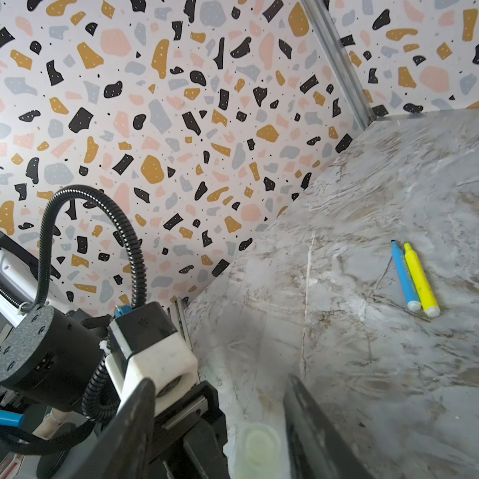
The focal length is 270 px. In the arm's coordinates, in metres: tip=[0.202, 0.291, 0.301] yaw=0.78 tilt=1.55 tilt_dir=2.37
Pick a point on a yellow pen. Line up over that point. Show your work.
Yellow pen: at (420, 279)
Spot straight below the gripper: below the picture
Gap right in the picture: about 0.139 m
Gap up in the picture: about 0.226 m
Picture right, in the arm's axes = (cos(yaw), sin(yaw)) = (cos(0.78), sin(0.78)) = (0.711, 0.703)
Picture up, in the arm's axes = (-sin(yaw), cos(yaw)) = (-0.703, 0.711)
Move = gap right * picture right + gap up * picture up = 0.139 * (0.711, 0.703) + 0.226 * (-0.703, 0.711) = (-0.060, 0.258) m
Target = tip + move = (0.202, 0.291) + (-0.060, 0.258) = (0.142, 0.549) m
Length of the move = sqrt((-0.060)^2 + 0.258^2) = 0.265 m
Lined up before moving (within 0.02 m)? 0.265 >= 0.02, so no
